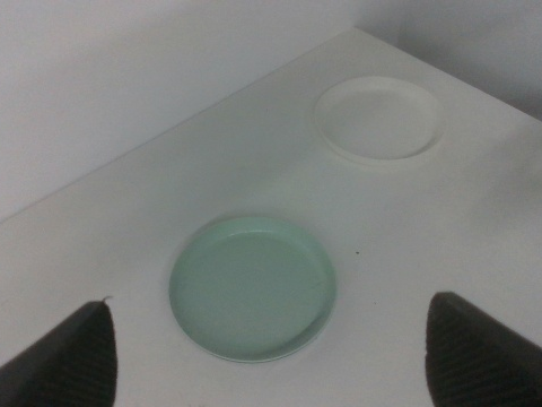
[INFO] distance from camera to the surface at [360, 169]: 68.6 cm
[INFO] estimated depth of the surface at [273, 356]: 51.6 cm
[INFO] distance between the surface at [508, 378] and the surface at [466, 369]: 1.5 cm
[INFO] lens-to-surface at [508, 378] distance: 8.5 cm
[INFO] the surface at [466, 369] depth estimate: 9.9 cm
[INFO] the surface at [87, 215] depth (from camera): 65.9 cm
